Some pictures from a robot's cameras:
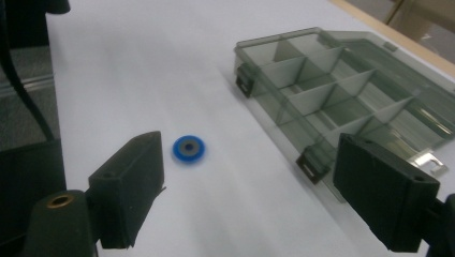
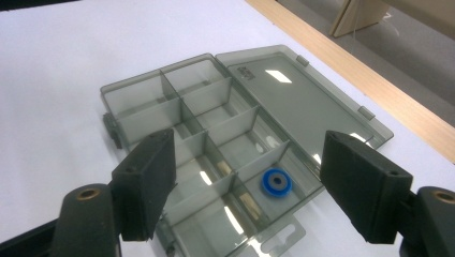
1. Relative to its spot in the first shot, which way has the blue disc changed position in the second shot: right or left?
Right.
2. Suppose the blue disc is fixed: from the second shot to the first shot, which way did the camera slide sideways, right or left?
Right.
